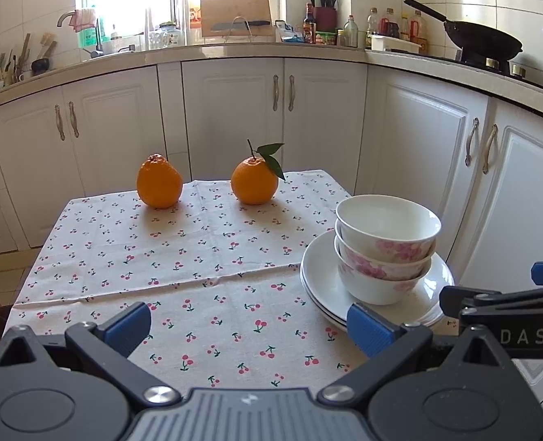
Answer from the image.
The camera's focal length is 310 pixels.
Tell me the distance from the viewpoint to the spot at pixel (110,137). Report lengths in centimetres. Estimated at 99.1 centimetres.
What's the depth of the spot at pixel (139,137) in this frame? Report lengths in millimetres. Maybe 1030 millimetres.
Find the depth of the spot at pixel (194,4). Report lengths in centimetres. Roughly 120.1 centimetres.
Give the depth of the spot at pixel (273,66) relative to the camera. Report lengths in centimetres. Close to 103.5 centimetres.
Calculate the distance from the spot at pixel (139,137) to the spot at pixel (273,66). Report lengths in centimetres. 56.6 centimetres or so.
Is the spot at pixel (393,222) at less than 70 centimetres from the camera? yes
